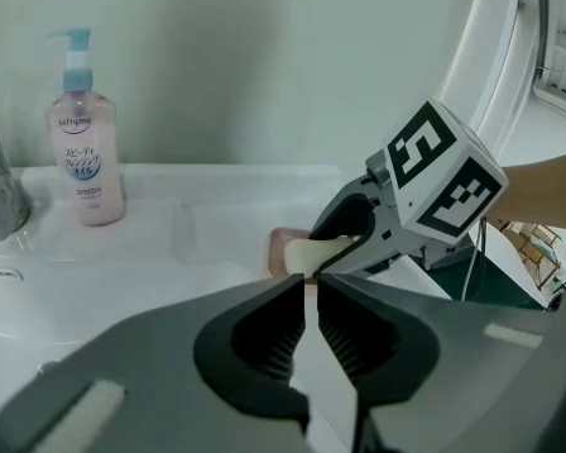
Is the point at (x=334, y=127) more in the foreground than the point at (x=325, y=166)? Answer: No.
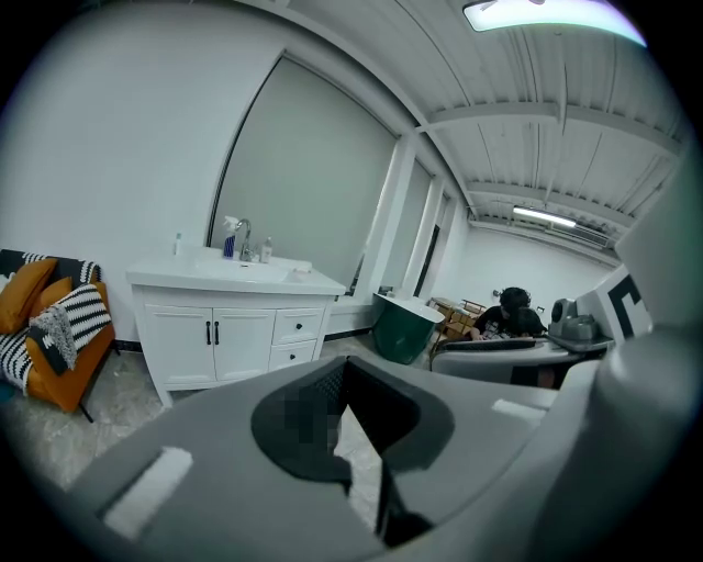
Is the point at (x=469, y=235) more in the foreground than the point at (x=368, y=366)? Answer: No.
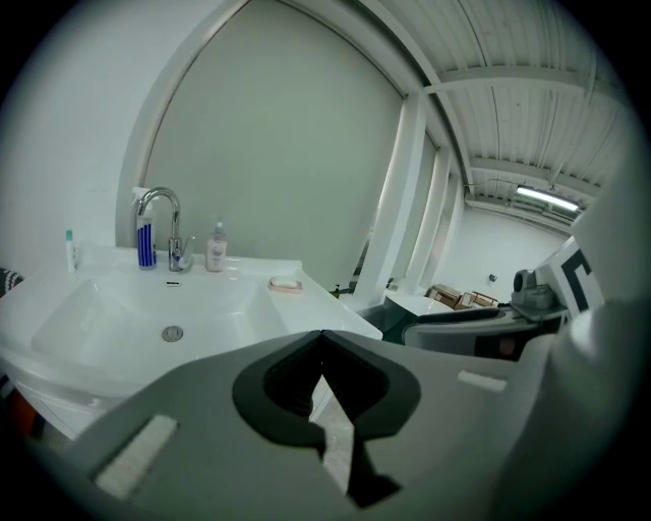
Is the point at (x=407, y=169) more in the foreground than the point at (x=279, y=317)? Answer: No.
